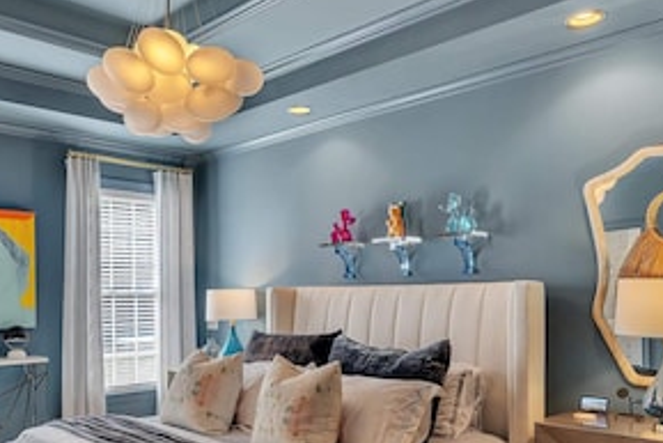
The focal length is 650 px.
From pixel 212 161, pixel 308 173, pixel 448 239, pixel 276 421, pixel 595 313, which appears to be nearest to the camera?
pixel 276 421

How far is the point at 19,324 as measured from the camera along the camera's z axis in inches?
186

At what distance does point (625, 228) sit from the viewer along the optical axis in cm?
332

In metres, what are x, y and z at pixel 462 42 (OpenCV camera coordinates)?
(0.66, -0.89, 3.48)

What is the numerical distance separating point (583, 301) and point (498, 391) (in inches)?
25.6

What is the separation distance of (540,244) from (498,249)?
0.85 ft

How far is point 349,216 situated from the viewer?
4.54 m

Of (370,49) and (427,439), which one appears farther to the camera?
(370,49)

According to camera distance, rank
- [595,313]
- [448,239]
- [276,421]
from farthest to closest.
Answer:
[448,239] > [595,313] > [276,421]

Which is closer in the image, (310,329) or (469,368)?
(469,368)

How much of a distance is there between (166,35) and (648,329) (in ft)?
7.42

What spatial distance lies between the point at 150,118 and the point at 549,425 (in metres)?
2.29

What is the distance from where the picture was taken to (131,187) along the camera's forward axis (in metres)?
5.66

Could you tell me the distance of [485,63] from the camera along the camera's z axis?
3.79 m

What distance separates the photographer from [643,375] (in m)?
3.19

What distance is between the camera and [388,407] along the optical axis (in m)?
2.81

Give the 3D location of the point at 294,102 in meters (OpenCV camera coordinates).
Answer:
(-0.25, -0.78, 4.47)

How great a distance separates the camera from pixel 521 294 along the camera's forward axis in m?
3.40

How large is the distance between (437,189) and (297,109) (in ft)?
3.81

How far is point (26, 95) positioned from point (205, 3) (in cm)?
150

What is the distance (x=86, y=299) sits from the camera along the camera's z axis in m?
5.08

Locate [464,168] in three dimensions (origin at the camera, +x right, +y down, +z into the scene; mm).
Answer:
(802, -301, 4048)

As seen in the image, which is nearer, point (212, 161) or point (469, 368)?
point (469, 368)
